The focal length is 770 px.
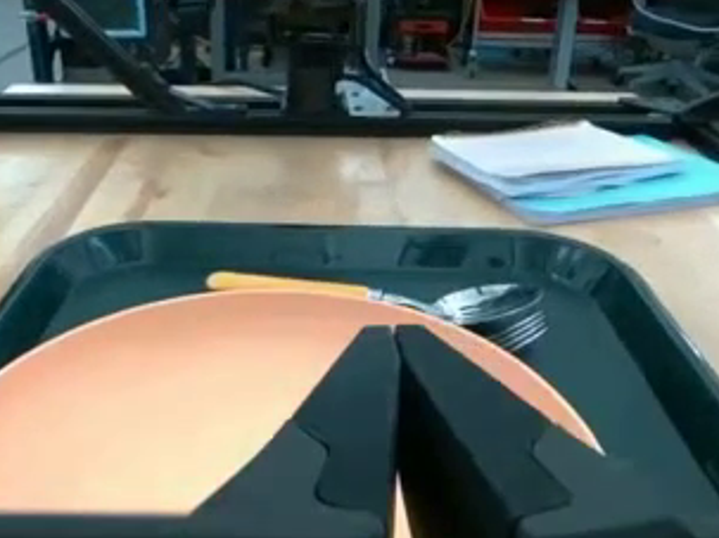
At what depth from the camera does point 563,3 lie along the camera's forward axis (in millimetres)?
3362

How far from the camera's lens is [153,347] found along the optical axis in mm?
347

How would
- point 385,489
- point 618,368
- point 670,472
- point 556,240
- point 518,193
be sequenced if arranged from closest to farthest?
point 385,489 < point 670,472 < point 618,368 < point 556,240 < point 518,193

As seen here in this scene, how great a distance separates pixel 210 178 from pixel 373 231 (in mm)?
184

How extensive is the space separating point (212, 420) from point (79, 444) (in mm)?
55

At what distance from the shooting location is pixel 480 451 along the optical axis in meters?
0.070

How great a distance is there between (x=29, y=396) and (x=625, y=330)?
0.298 metres

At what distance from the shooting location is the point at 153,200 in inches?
22.18

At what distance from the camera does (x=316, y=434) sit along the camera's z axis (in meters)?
0.072

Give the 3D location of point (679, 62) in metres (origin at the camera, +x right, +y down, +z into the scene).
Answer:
(1.618, -1.051, 3.930)

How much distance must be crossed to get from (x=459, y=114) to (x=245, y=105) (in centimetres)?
20.7

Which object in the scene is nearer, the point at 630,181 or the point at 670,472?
the point at 670,472

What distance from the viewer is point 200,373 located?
0.348 metres

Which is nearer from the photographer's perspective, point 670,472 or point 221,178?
point 670,472

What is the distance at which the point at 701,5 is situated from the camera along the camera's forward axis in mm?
3624

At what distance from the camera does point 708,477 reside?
0.328 meters

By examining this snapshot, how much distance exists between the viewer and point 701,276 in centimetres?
49.1

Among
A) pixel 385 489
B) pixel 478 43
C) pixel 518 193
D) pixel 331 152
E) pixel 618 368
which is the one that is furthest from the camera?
pixel 478 43

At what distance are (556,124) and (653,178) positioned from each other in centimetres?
13.1

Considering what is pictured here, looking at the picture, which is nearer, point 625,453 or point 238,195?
point 625,453

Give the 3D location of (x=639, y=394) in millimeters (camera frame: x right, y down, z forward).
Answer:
(133, 59, 378)

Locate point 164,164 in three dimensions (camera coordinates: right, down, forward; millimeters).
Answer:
(-164, -88, 631)

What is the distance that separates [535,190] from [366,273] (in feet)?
0.581
